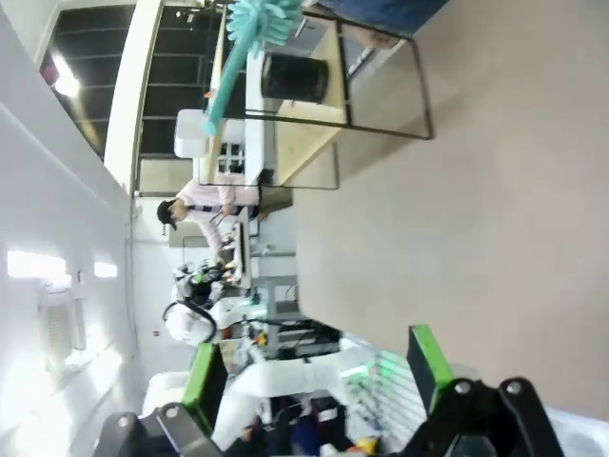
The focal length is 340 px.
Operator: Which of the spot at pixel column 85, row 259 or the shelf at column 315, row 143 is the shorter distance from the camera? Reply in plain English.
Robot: For the spot at pixel column 85, row 259 versus the shelf at column 315, row 143, closer to the camera is the shelf at column 315, row 143.
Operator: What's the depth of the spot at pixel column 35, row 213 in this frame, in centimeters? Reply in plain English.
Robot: From where the picture was taken, the spot at pixel column 35, row 213 is about 213.0 centimeters away.
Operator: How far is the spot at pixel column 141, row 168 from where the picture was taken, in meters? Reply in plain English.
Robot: From the viewpoint of this photo, the spot at pixel column 141, row 168 is 5.762 meters away.
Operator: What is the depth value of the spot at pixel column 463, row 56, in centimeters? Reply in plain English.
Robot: Looking through the camera, the spot at pixel column 463, row 56 is about 43.2 centimeters away.
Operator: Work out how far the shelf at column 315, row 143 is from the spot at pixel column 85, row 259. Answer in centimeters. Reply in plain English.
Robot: The direct distance between the shelf at column 315, row 143 and the spot at pixel column 85, row 259 works out to 371.5 centimeters.
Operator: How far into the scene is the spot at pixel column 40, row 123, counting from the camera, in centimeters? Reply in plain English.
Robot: The estimated depth of the spot at pixel column 40, row 123 from the camera is 206.6 centimeters.
